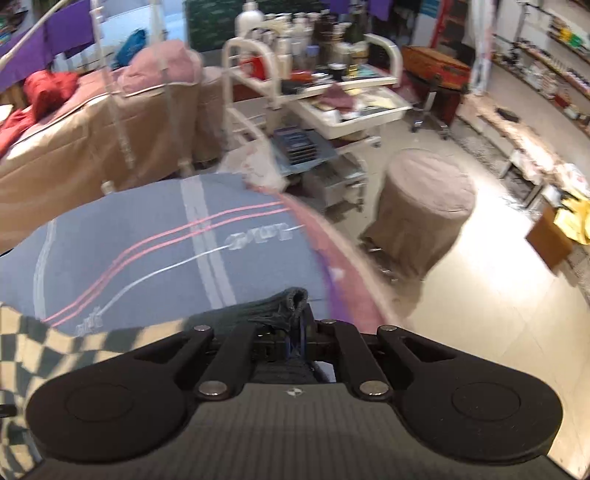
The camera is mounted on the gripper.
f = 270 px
Operator: Need to know the nearer one: the point at (295, 386) or the point at (464, 283). Reply in plain English.
Robot: Looks like the point at (295, 386).
Operator: Compare the point at (98, 181) with the point at (219, 439): which one is closer to the camera? Reply in plain English.
Robot: The point at (219, 439) is nearer.
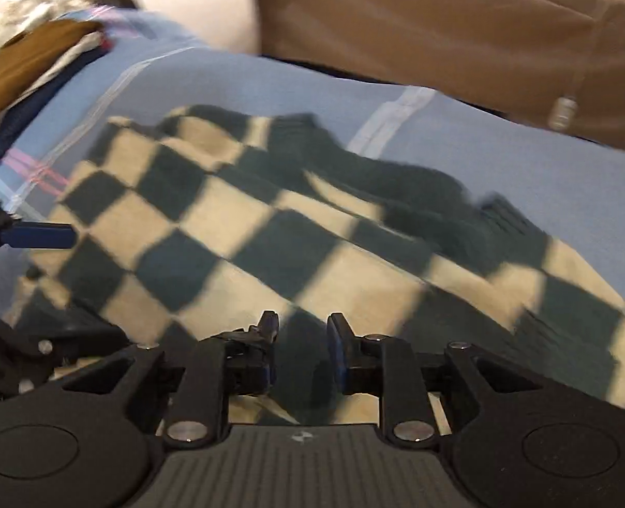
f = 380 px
Operator: Need to know the nearer one: the point at (516, 56) or the point at (568, 233). Reply in plain English.
Robot: Looks like the point at (568, 233).
Operator: Compare the point at (304, 13) with the point at (600, 86): which one is closer to the camera? Reply in plain English.
Robot: The point at (600, 86) is nearer.
